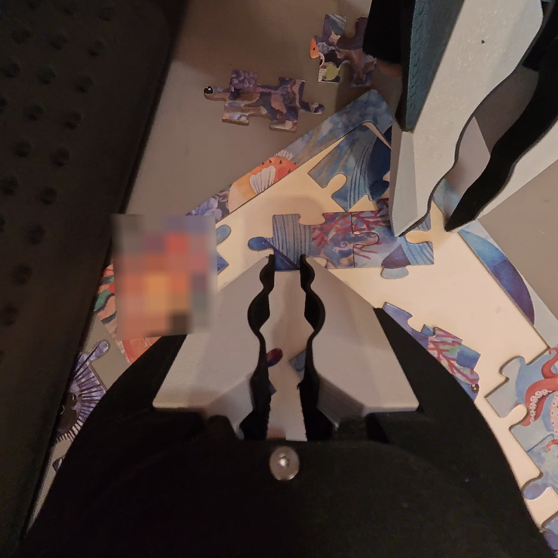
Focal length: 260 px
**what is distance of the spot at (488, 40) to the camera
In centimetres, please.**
7.5 cm.

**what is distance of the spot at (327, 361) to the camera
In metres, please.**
0.074 m.

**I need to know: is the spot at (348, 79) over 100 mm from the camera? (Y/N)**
Y.

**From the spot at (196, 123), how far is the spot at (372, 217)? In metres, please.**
0.124 m.

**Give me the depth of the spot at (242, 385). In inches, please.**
2.7 in.

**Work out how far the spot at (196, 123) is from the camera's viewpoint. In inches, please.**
6.6 in.

